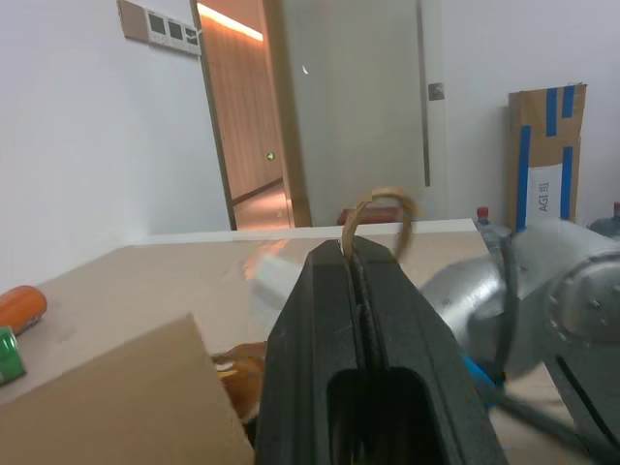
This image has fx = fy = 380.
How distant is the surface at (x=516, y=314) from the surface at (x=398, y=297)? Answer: About 16.1 cm
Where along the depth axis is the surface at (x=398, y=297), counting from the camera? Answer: About 6.8 cm
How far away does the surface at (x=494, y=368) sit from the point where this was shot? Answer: About 20.6 cm
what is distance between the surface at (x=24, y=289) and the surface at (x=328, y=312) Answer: About 60.6 cm
